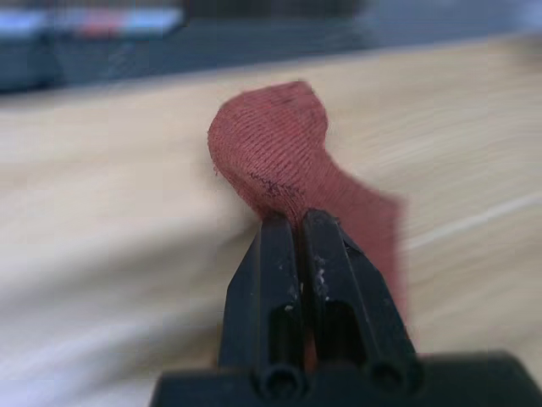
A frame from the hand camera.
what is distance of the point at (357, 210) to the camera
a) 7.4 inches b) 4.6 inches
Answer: b)
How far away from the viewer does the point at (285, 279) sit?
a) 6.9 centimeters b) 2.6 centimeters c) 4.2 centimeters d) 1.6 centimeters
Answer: a)
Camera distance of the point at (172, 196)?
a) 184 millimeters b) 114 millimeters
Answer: b)
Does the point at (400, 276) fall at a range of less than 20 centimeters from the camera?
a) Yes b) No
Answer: a)
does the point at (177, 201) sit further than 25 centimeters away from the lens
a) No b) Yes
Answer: a)
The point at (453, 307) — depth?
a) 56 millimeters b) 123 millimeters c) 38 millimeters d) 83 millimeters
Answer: b)
